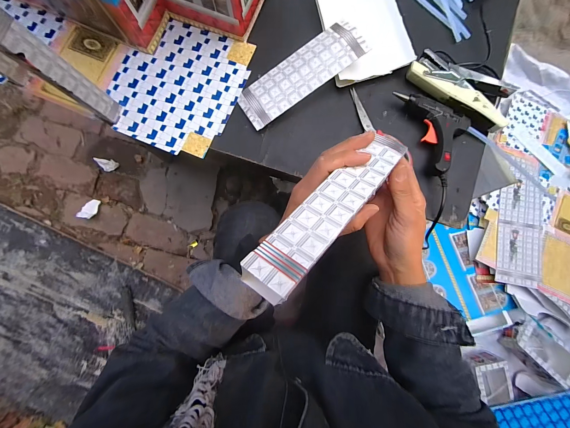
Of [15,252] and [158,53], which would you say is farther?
[15,252]

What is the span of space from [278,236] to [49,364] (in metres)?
1.074

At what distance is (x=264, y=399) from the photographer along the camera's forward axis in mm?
252

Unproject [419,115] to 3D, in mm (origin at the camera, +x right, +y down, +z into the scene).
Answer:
(214, -157, 419)

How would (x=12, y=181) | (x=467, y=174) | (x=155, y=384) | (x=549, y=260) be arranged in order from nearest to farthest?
(x=155, y=384) < (x=467, y=174) < (x=549, y=260) < (x=12, y=181)

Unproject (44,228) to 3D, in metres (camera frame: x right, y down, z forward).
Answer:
(-0.815, 0.051, 0.890)

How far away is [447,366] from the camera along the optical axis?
12.34 inches

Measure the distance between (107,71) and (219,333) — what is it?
46.5cm

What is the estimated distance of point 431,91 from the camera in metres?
0.418

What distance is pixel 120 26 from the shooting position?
1.326 ft

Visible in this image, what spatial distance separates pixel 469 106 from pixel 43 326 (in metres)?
1.275

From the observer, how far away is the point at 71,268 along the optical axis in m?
0.879

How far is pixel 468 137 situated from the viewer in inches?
16.16

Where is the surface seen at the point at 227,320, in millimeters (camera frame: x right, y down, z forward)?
(-72, 135, 334)

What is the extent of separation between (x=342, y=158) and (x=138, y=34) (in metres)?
0.403

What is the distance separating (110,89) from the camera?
441 mm

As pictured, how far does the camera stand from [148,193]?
3.063 ft

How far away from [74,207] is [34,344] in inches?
17.79

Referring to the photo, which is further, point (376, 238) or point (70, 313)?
point (70, 313)

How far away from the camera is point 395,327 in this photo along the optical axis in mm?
319

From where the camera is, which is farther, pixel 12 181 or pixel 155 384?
pixel 12 181

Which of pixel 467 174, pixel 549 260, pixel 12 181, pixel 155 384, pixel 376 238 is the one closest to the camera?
pixel 155 384

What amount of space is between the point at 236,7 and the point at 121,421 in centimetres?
51.3
